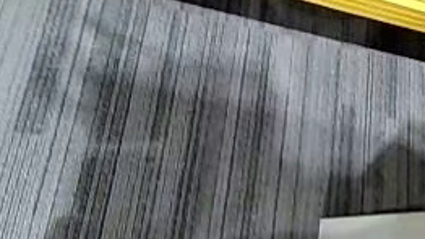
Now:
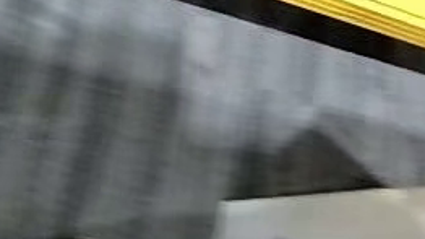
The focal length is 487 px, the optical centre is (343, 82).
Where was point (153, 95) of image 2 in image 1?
[246, 115]
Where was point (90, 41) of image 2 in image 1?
[184, 65]
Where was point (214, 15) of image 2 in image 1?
[295, 33]
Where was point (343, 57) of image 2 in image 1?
[423, 69]
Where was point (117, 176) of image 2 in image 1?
[218, 195]
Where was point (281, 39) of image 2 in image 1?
[361, 54]
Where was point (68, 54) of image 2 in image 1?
[167, 78]
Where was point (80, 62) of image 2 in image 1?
[178, 85]
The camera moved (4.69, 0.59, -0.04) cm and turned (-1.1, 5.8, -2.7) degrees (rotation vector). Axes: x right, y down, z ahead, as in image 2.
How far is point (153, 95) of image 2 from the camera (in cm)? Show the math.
In image 1: (246, 115)
Lens distortion: small
Without the rotation = (246, 115) rotated by (1.1, -5.8, 2.7) degrees = (192, 100)
Parallax in x = 192 − 153 = 39 px
Pixels from centre = 192 − 343 = -151 px
Depth = (focal length × move right − pixels from centre × move ahead) ÷ parallax = (487 × 4.69 − (-151) × (-0.04)) ÷ 39 = (2284.03 − 6.04) ÷ 39 = 2277.99 ÷ 39 = 58.4 cm
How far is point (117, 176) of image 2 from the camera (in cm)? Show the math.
In image 1: (218, 195)
Lens distortion: small
Without the rotation = (218, 195) rotated by (1.1, -5.8, 2.7) degrees = (159, 181)
Parallax in x = 159 − 117 = 42 px
Pixels from centre = 159 − 343 = -184 px
Depth = (focal length × move right − pixels from centre × move ahead) ÷ parallax = (487 × 4.69 − (-184) × (-0.04)) ÷ 42 = (2284.03 − 7.36) ÷ 42 = 2276.67 ÷ 42 = 54.2 cm
